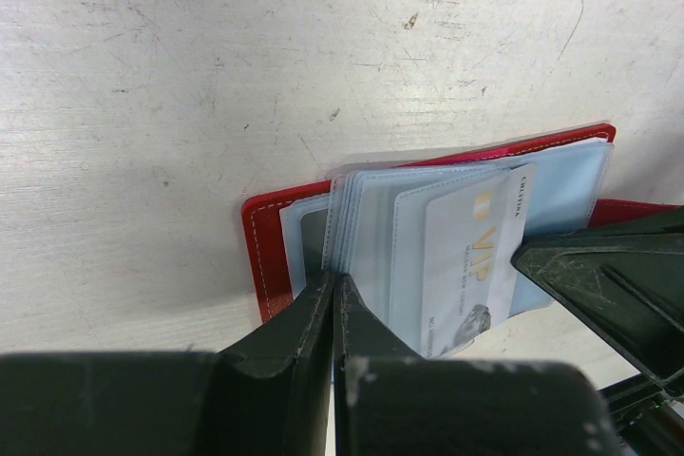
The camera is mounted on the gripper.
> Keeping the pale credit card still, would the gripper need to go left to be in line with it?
no
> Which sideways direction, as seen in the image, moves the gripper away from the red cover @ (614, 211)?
left
